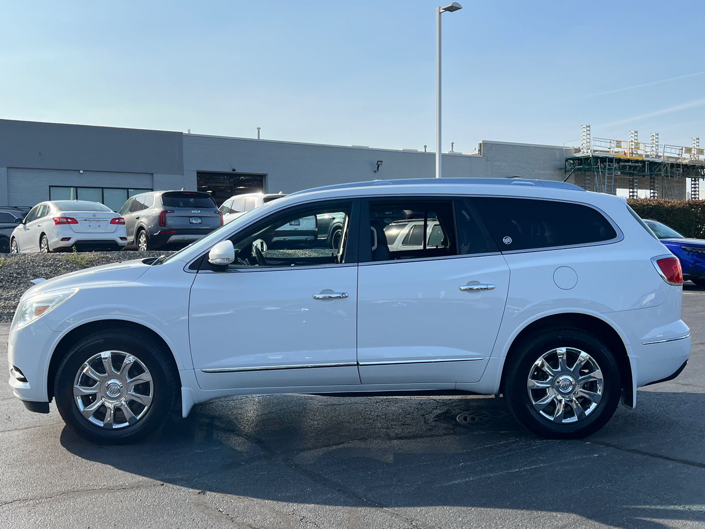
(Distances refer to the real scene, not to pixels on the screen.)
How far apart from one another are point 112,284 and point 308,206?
1.51 m

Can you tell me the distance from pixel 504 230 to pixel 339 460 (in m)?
2.02

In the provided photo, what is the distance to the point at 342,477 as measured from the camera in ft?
13.1

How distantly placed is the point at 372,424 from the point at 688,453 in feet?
7.34

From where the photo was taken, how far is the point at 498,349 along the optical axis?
4.61 m

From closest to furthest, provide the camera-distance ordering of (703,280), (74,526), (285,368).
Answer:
(74,526)
(285,368)
(703,280)

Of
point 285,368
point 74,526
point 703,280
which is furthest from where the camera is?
point 703,280

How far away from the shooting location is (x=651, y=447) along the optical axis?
14.8 feet

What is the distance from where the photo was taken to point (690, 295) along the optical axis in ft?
44.7

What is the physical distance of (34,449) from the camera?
4.55 metres

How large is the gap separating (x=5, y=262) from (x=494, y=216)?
12.3m

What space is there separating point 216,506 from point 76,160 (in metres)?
32.0

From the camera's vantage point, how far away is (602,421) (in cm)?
469

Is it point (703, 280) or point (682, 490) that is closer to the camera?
point (682, 490)

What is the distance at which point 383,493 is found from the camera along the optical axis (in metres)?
3.75

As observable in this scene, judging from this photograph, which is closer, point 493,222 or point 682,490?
point 682,490

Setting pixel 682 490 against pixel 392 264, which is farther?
pixel 392 264

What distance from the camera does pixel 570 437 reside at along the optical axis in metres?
4.70

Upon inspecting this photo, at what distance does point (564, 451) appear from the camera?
176 inches

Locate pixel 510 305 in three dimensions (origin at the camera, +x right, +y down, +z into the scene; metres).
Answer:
(1.12, 0.29, 4.59)

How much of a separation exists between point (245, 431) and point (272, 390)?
22.1 inches

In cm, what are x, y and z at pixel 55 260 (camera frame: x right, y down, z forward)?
(-645, -9, 1407)

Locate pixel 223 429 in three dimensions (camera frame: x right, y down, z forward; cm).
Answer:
(-99, 127, 500)
